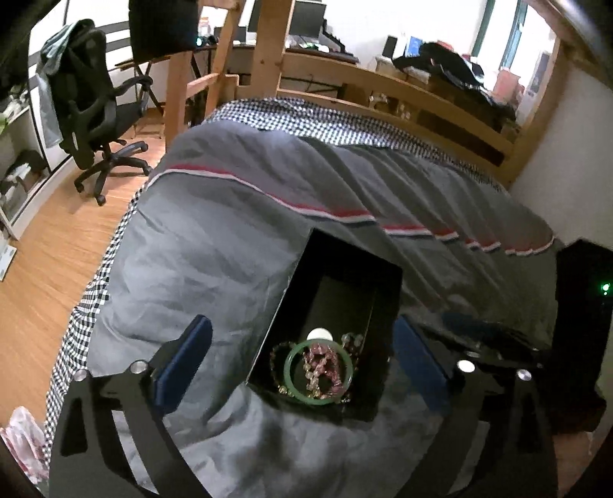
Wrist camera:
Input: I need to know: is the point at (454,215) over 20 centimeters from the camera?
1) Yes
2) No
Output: 1) Yes
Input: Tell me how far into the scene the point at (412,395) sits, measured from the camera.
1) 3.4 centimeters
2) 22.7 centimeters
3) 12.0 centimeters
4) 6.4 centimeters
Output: 2) 22.7 centimeters
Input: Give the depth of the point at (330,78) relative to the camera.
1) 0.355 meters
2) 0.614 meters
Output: 2) 0.614 meters
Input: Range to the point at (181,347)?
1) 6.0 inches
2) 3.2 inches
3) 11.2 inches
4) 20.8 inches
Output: 2) 3.2 inches
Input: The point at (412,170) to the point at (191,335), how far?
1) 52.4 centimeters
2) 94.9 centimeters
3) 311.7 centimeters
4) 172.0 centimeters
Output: 1) 52.4 centimeters
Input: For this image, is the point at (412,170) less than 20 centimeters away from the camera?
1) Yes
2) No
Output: 2) No
